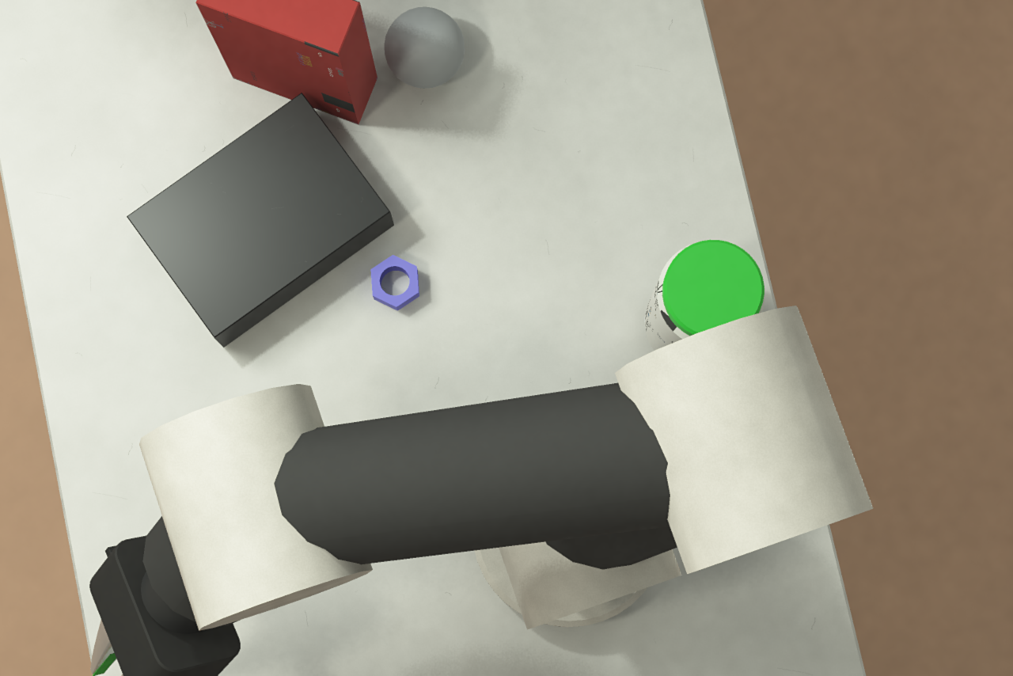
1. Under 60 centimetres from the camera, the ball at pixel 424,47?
nope
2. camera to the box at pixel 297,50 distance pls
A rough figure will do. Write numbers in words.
one hundred twenty-six centimetres
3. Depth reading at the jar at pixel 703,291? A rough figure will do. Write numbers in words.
one hundred twenty-five centimetres
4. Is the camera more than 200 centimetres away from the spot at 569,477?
nope
